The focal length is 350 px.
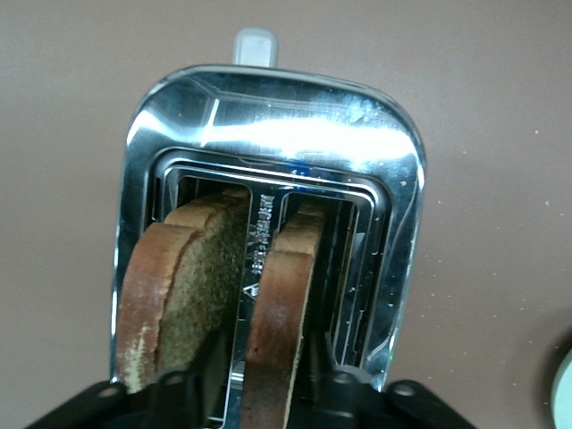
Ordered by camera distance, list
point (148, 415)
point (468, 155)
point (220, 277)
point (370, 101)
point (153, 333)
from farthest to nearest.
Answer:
point (468, 155) > point (220, 277) > point (370, 101) > point (153, 333) > point (148, 415)

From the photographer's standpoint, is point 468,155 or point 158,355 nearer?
point 158,355

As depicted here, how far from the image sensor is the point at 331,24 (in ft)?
1.05

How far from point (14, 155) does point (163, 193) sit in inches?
11.64

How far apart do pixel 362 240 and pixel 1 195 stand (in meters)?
0.39

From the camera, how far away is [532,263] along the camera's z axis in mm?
351

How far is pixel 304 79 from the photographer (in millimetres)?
157

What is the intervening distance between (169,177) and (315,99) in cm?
7.8

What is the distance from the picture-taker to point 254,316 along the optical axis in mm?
136

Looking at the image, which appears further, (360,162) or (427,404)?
(360,162)

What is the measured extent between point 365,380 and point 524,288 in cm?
26.9

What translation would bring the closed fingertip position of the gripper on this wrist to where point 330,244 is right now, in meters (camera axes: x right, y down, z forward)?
(0.032, -0.049, 0.017)

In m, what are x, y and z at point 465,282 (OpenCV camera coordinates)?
(0.183, 0.067, 0.358)

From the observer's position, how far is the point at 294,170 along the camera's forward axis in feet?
0.53

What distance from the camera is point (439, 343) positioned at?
0.37 metres

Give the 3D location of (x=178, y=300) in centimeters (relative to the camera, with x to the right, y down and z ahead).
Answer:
(-4.7, 3.5, 14.6)

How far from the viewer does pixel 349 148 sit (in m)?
0.16

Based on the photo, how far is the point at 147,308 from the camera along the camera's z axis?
131 mm

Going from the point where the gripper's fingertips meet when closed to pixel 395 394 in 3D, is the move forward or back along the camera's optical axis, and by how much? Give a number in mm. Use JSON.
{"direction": "back", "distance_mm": 59}

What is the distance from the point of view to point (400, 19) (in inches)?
12.46

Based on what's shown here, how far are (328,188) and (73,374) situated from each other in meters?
0.41

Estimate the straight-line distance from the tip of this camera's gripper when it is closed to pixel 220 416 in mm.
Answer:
60

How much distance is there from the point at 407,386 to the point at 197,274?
101 mm

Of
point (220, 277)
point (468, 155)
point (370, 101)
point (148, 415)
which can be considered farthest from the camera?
point (468, 155)

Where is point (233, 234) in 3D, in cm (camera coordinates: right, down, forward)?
(-3.2, 0.9, 20.0)

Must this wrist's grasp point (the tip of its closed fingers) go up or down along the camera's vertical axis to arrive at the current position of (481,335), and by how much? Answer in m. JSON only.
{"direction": "down", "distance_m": 0.063}

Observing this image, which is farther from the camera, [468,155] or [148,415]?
[468,155]
